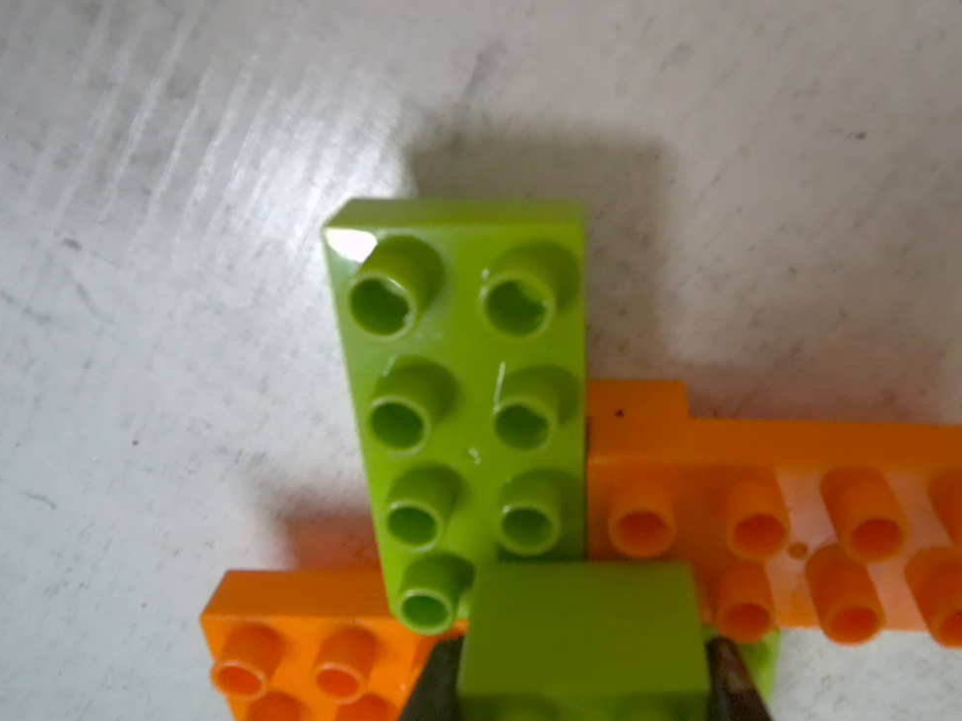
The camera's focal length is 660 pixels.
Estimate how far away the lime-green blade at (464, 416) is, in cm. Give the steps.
Real span ≈ 3.0 cm
Endpoints: (354, 418), (584, 415)
Apparent span = √((584 - 354)² + (418 - 415)²) = 230 px
Distance = focal length × real span / apparent span = 660 × 3.0 / 230 = 8.6 cm
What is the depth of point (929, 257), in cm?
10.5
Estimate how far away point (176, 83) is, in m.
0.092
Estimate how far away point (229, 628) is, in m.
0.111
